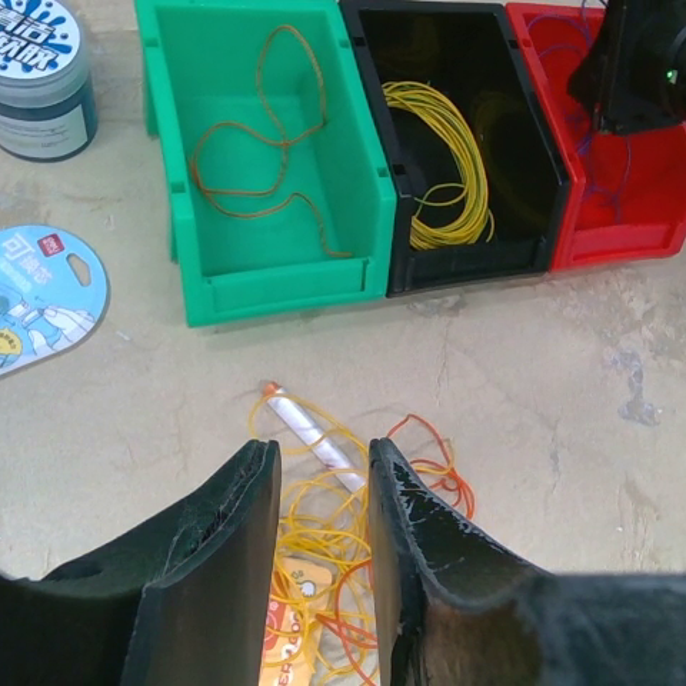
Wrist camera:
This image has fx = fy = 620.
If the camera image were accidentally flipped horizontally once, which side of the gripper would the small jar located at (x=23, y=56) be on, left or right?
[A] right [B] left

[A] right

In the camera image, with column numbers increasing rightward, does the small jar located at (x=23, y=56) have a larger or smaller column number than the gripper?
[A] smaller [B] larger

[A] smaller

